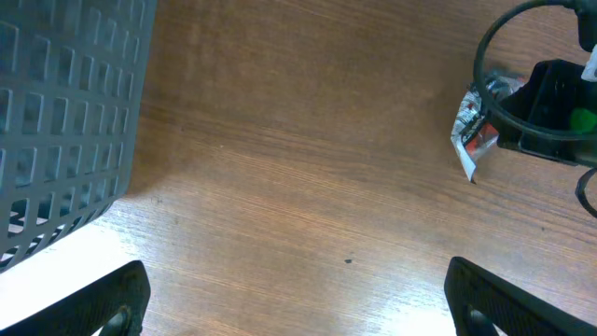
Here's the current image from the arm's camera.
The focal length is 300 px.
Query: What is the forward (approach-axis) distance from the jaw tips to the grey basket near (76,41)?
a) 17.3 cm
b) 8.0 cm
Result: a
Query: My hand camera: how far up or down to the grey basket near (76,41) from my aim?
a) up: 5.9 cm
b) down: 5.9 cm
Result: a
Query: lateral offset of the grey basket near (76,41) from the gripper fingers?
a) left: 16.7 cm
b) right: 16.7 cm
Result: a
